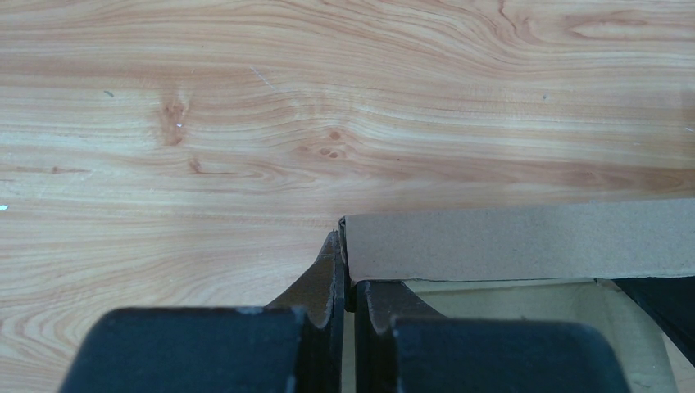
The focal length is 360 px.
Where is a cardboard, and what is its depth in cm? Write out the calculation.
Pixel: (621, 239)
Endpoints: (519, 208), (521, 279)
Span in pixels = sqrt((521 - 519)^2 + (279 - 208)^2) = 71 px
Real span: about 2.1 cm
Depth = focal length * real span / span in pixels = 360 * 2.1 / 71 = 10.6 cm
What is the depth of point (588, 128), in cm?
20.0
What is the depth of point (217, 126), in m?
0.198
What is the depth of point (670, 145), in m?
0.199
